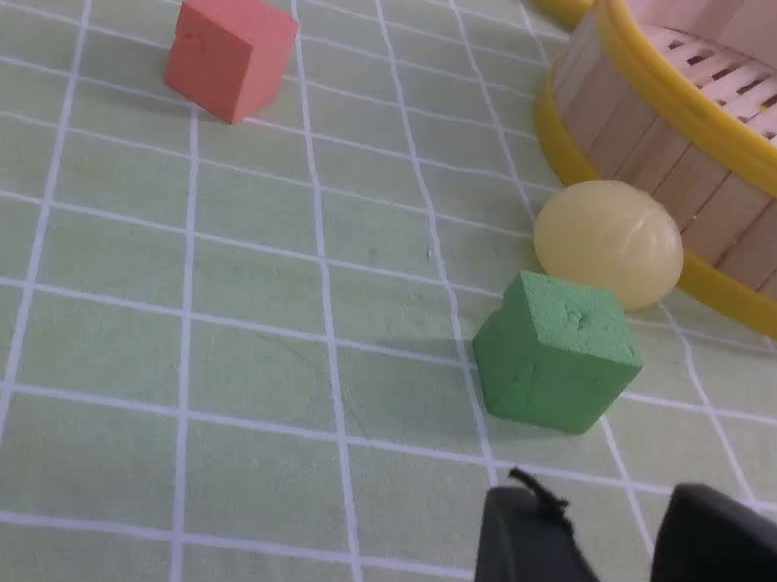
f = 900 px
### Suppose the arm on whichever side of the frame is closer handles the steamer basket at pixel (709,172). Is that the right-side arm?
Yes

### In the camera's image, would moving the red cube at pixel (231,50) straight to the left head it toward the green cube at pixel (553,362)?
No

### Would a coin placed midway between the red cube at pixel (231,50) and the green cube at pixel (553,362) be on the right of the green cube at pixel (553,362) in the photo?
No

